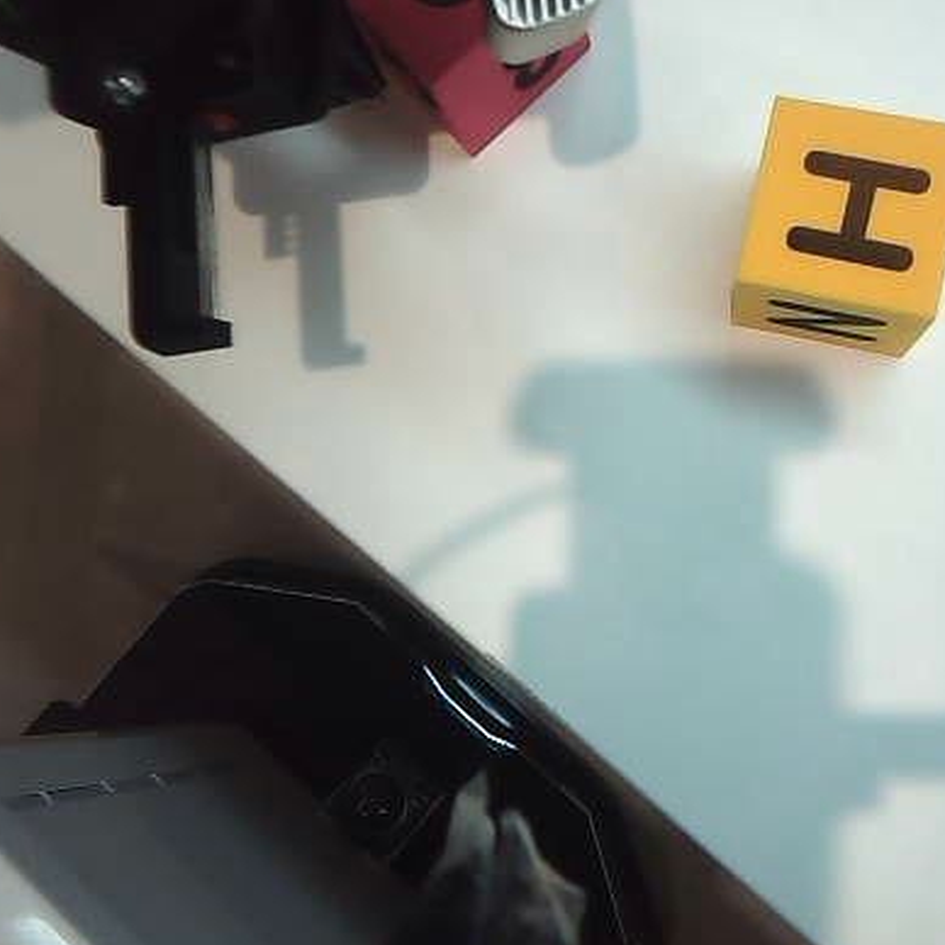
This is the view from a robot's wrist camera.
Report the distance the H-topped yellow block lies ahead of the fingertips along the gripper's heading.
Approximately 20.0 centimeters

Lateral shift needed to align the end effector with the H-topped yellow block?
6.8 centimeters right

